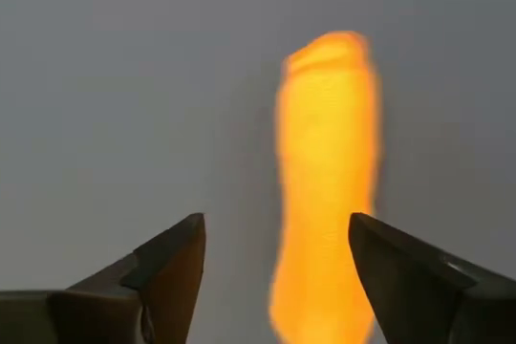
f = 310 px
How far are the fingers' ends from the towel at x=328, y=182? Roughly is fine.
7 cm
